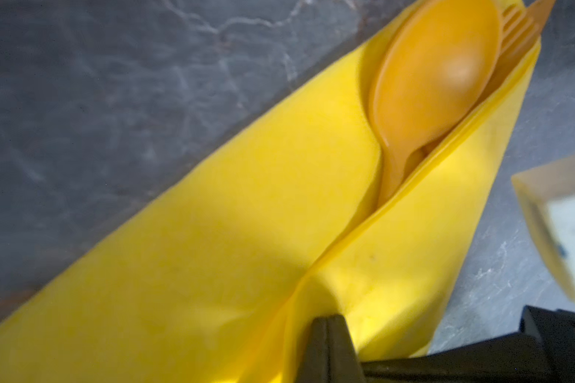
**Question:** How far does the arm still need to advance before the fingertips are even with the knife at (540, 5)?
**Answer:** 5.9 centimetres forward.

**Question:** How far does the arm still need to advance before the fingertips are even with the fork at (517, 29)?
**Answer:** 4.0 centimetres forward.

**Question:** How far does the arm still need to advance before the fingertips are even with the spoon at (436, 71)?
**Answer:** 2.4 centimetres forward.

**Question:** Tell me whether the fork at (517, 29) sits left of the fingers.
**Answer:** No

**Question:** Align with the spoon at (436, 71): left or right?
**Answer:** Right!

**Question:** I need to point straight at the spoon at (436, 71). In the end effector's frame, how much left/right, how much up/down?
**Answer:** To line the gripper up with the spoon at (436, 71) in its own frame, it should move 3.7 centimetres right and 8.4 centimetres up.

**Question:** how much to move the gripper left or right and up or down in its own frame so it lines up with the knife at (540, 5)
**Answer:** Move the gripper 9.0 centimetres right and 10.5 centimetres up.

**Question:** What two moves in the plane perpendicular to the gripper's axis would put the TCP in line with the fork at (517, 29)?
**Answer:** To center the fork at (517, 29) on the tool axis, the gripper moves 7.0 centimetres right and 9.6 centimetres up.

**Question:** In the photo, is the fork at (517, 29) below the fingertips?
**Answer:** No.

